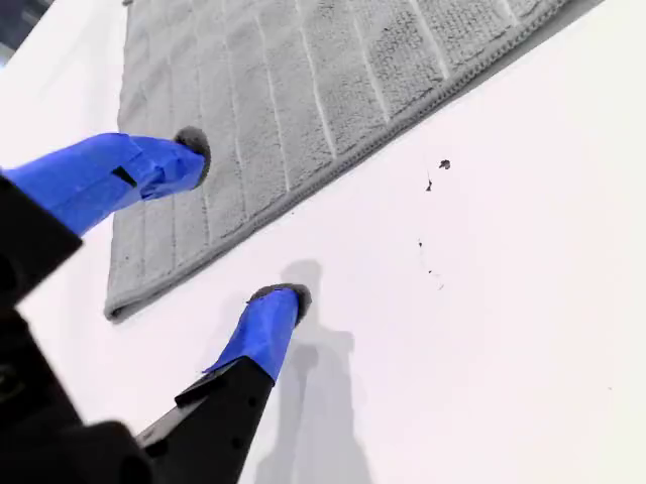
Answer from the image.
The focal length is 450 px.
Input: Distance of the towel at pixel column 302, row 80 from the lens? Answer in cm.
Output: 22.3
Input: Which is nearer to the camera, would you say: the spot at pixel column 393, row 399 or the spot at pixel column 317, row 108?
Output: spot at pixel column 393, row 399
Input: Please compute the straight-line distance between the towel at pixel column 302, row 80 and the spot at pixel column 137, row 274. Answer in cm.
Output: 13.8
